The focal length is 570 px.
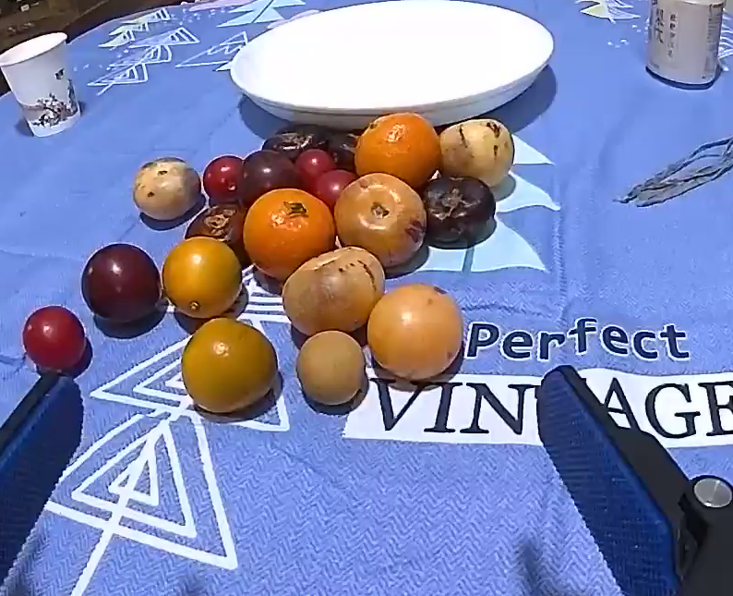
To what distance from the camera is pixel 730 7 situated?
1226 mm

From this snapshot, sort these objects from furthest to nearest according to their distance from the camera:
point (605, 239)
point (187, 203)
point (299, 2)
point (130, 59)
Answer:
point (299, 2)
point (130, 59)
point (187, 203)
point (605, 239)

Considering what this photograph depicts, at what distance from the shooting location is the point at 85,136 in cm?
44.1

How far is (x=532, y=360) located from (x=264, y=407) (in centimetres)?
11.1

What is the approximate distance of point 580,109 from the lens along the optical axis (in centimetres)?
37.9

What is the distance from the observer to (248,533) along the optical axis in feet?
0.601

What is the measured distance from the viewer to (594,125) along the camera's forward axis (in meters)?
0.361

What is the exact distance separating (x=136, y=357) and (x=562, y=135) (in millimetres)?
294

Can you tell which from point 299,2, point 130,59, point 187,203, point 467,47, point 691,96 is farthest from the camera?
point 299,2

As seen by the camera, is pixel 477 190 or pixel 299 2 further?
pixel 299 2

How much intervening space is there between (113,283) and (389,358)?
0.133 m

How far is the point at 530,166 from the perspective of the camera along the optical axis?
332 millimetres

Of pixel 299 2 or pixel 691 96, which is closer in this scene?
pixel 691 96

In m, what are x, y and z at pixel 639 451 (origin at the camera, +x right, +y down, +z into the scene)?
(0.044, 0.026, 0.083)

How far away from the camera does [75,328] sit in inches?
9.54

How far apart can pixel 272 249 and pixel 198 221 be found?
2.29 inches

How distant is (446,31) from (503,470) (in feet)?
1.372

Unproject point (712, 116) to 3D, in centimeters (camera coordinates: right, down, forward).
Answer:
(26.2, -12.2, 35.2)

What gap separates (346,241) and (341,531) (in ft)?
0.450

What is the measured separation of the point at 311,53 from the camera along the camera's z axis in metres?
0.481

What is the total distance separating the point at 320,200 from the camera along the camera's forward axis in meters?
0.298

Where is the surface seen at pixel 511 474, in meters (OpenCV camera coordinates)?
(0.052, 0.063, 0.191)
